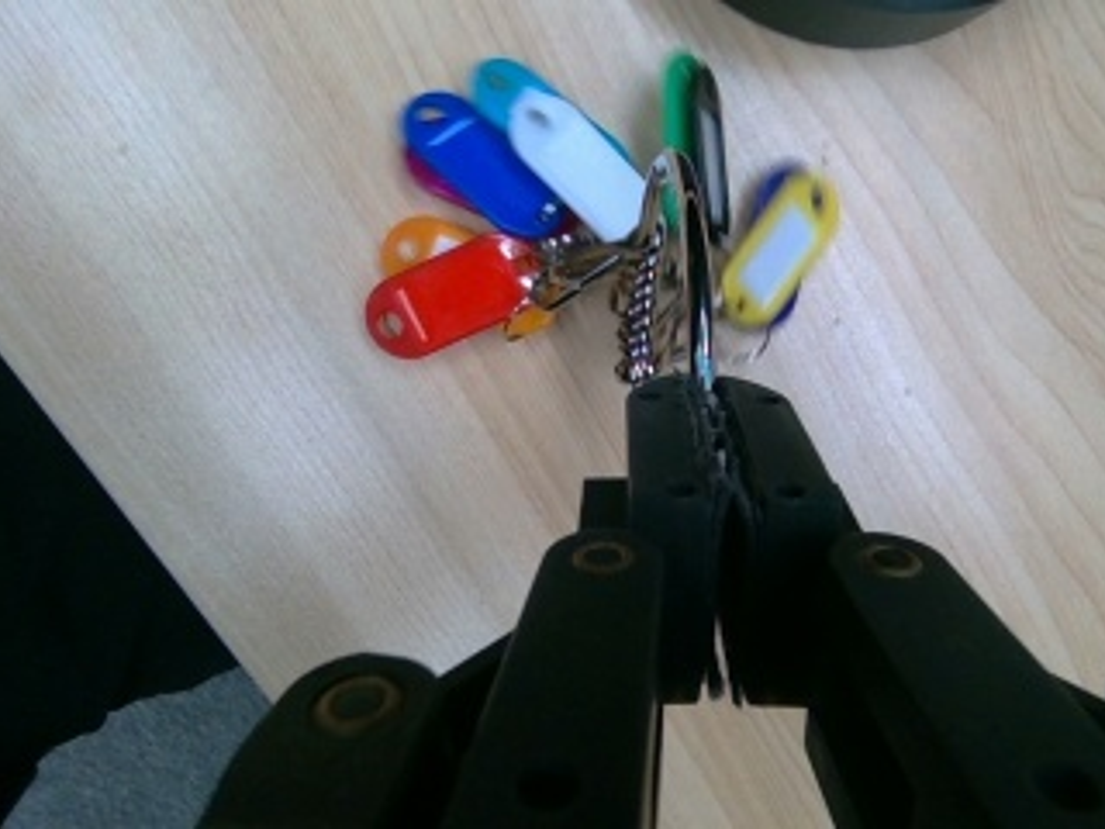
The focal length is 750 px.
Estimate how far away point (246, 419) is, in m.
0.198
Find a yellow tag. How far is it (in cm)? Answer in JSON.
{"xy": [782, 243], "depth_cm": 21.3}
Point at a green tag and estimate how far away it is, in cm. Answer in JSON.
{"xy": [681, 94], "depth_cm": 19.7}
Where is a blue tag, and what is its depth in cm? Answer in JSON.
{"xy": [474, 153], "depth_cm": 18.8}
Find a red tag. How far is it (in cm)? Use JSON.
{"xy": [447, 295], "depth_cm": 19.2}
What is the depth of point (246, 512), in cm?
20.1
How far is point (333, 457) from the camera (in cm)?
20.3
